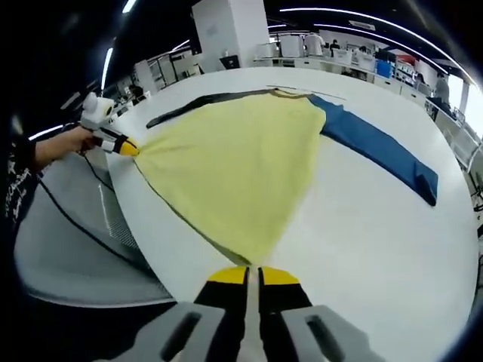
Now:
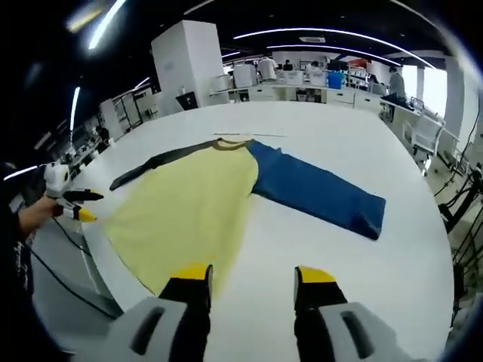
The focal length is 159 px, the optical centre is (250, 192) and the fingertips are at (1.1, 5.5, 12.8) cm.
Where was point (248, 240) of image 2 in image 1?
[322, 173]
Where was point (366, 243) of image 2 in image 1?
[426, 205]
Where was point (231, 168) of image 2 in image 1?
[294, 112]
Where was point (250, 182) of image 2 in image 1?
[318, 125]
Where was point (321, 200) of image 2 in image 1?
[386, 156]
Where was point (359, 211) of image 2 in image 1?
[420, 175]
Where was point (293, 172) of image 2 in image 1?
[358, 127]
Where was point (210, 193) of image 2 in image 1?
[272, 131]
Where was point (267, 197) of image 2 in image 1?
[336, 140]
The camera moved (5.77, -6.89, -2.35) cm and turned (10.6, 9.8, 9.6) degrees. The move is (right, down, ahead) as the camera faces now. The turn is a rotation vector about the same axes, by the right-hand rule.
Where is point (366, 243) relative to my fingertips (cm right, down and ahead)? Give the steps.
In image 1: (426, 205)
Lens distortion: too large to triangulate
Depth by eye ≈ 17.8 cm
Right of the camera ≈ 17.0 cm
Down from the camera ≈ 7.4 cm
From the fingertips = (right, down, depth) - fingertips = (17.0, 7.4, 17.8) - (1.1, 5.5, 12.8) = (15.9, 1.9, 5.0) cm
If I closed now, would that point be between the fingertips? no
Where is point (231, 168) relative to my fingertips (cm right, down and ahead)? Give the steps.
In image 1: (294, 112)
Lens distortion: too large to triangulate
Depth by eye ≈ 36.0 cm
Right of the camera = (x - centre x) · depth / focal length = (231 - 250) · 36.0 / 159 = -4.3 cm
Down from the camera = (y - centre y) · depth / focal length = (168 - 192) · 36.0 / 159 = -5.4 cm
From the fingertips = (right, down, depth) - fingertips = (-4.3, -5.4, 36.0) - (1.1, 5.5, 12.8) = (-5.4, -10.9, 23.2) cm
If I closed now, would that point be between the fingertips? no
